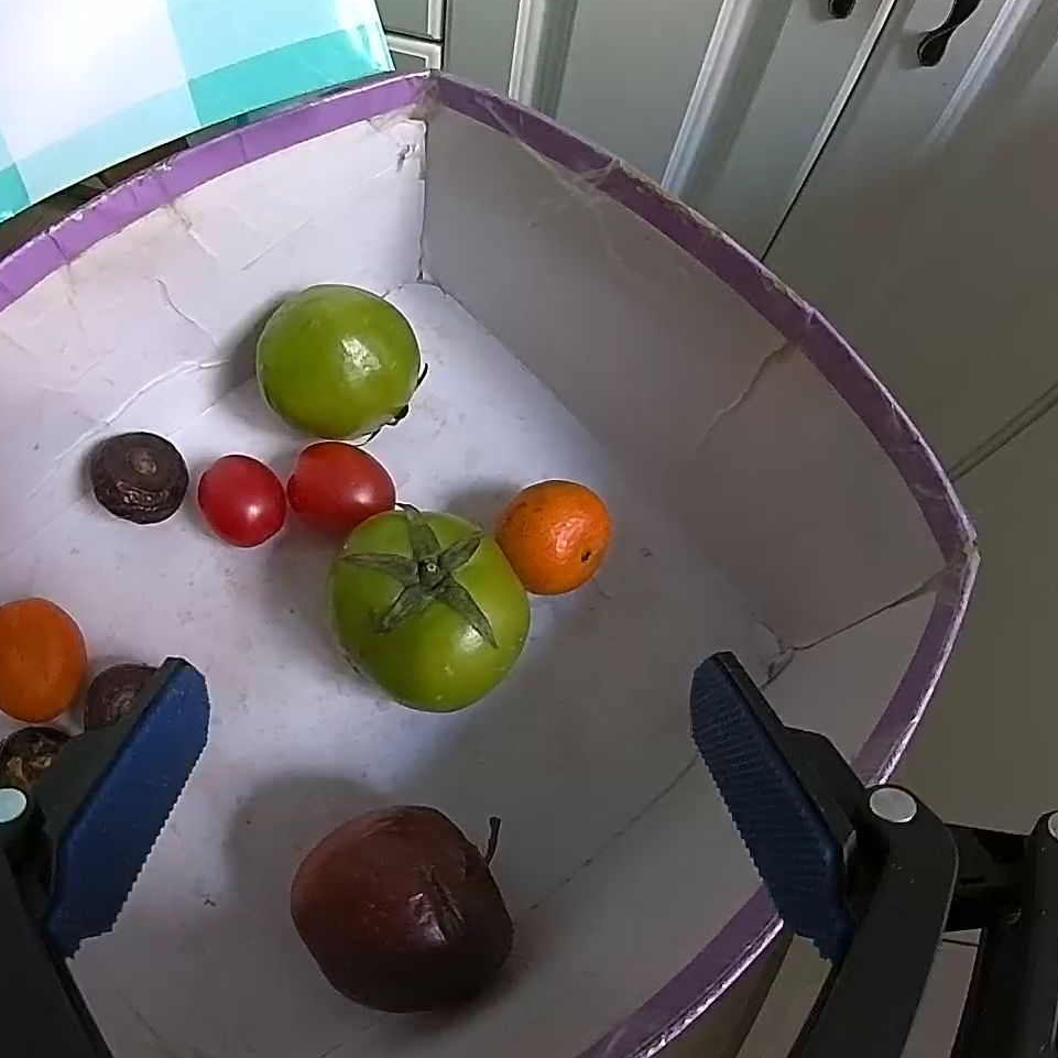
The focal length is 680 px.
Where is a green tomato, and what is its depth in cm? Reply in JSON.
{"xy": [427, 598], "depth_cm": 18.1}
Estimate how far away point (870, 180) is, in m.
0.369
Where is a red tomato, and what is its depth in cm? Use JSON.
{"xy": [336, 488], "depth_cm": 22.2}
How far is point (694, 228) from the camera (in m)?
0.184
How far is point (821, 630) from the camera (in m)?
0.204
